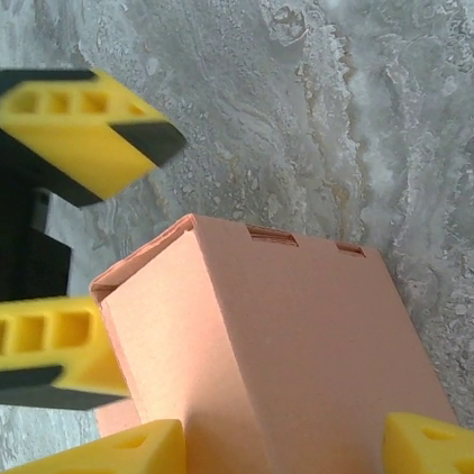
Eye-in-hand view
Input: Relative to the gripper, how far over to the left or right is the salmon-orange thin-cardboard paper box located at (271, 339)? I need it in centimeters.
Output: For the salmon-orange thin-cardboard paper box located at (271, 339): 0.3 cm to the left.
Input: how far is the salmon-orange thin-cardboard paper box located at (271, 339) in front of gripper along the direction its pointing
I need it in centimeters.
Output: Estimated 1.2 cm.
Input: Where does the salmon-orange thin-cardboard paper box located at (271, 339) lie vertically with respect to the gripper's line of approach, according to the wrist camera? I need it in centimeters.
Output: Looks like 1.7 cm up.
